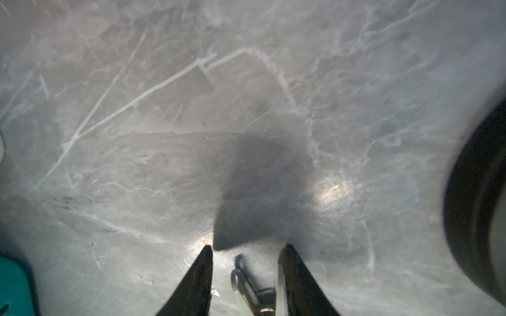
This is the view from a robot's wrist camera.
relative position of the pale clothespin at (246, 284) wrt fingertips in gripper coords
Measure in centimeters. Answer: It's 0.1 cm left, 2.3 cm down and 0.1 cm back.
